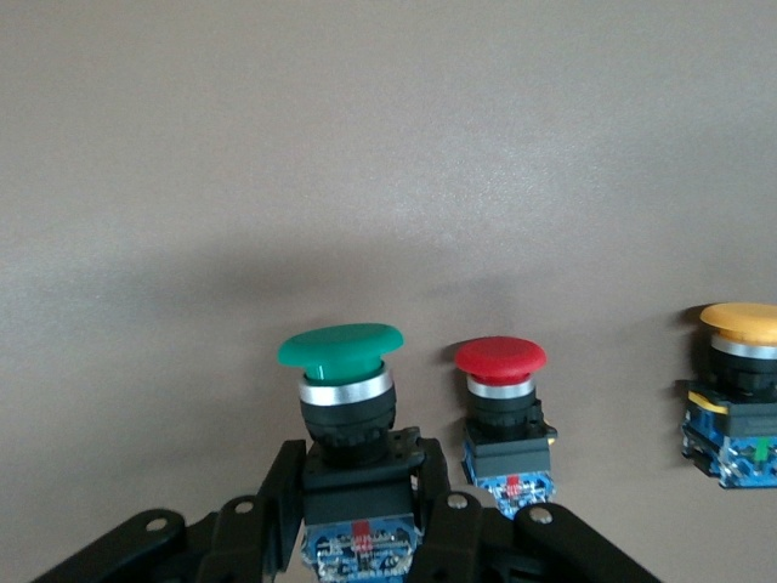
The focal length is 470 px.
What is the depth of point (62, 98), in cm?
19.9
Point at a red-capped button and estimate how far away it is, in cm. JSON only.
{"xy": [500, 357], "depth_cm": 19.2}
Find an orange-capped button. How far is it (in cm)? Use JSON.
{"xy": [741, 321], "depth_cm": 19.9}
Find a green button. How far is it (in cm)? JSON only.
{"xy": [341, 352], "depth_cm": 13.4}
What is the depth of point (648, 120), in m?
0.21
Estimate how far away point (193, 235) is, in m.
0.21
